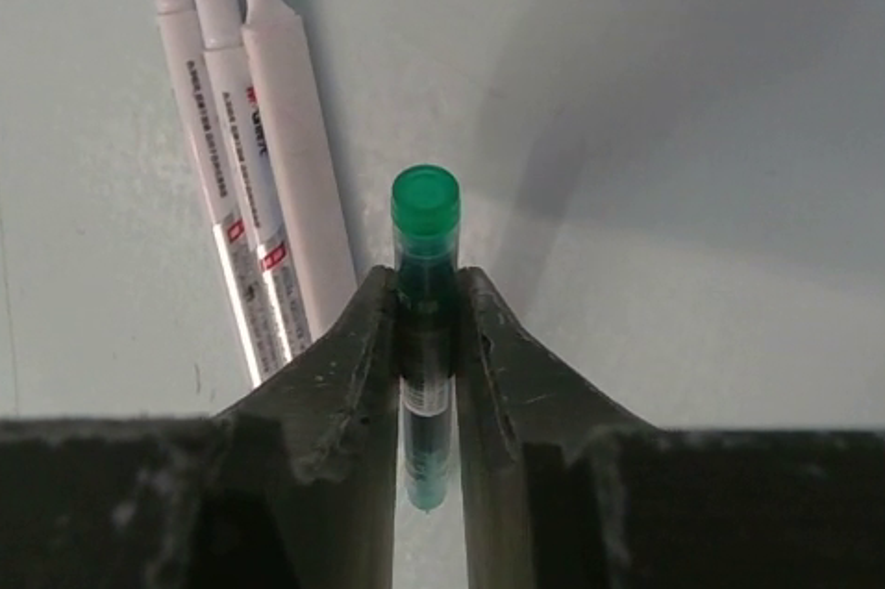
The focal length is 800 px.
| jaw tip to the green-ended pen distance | 3.6 centimeters |
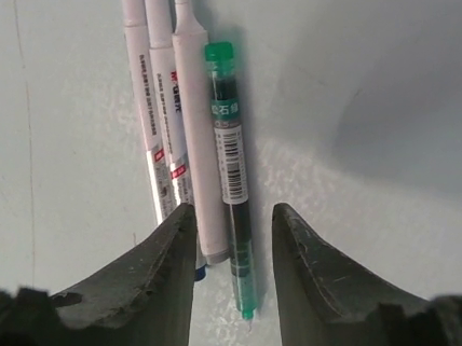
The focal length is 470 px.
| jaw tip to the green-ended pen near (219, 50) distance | 5.5 centimeters |
